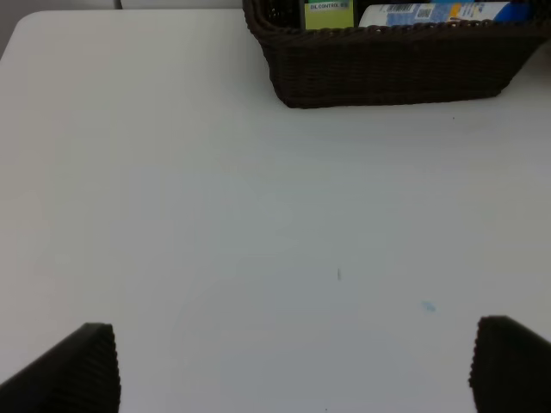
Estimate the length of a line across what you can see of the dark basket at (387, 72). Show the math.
Real span ≈ 27.0 cm
Edge pixels: (263, 54), (533, 54)
Apparent span = 533 - 263 = 270 px
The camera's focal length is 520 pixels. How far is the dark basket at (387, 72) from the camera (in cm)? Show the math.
Depth = focal length · real span / apparent span = 520 · 27.0 / 270 = 52.0 cm
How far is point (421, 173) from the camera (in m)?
0.526
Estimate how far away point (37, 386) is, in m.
0.092
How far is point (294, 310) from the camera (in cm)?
43.2
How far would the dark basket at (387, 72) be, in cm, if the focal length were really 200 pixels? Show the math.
Depth = focal length · real span / apparent span = 200 · 27.0 / 270 = 20.0 cm
